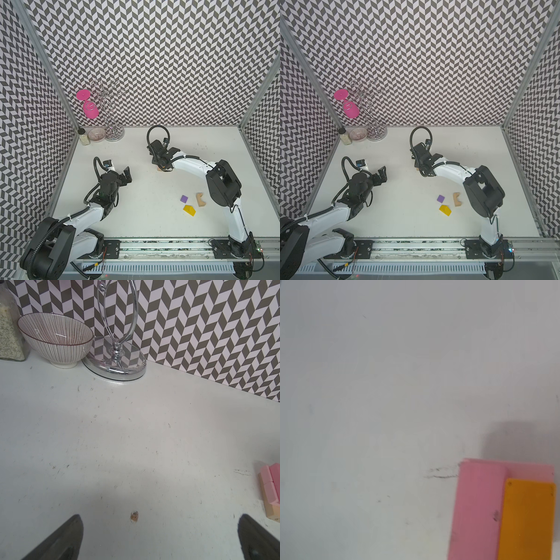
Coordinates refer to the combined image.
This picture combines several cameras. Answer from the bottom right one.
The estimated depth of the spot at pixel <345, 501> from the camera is 23.1cm.
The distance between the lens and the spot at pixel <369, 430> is 23.9cm.
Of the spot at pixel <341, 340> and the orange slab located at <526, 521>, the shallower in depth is the orange slab located at <526, 521>.
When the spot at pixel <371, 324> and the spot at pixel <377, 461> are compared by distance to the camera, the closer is the spot at pixel <377, 461>.
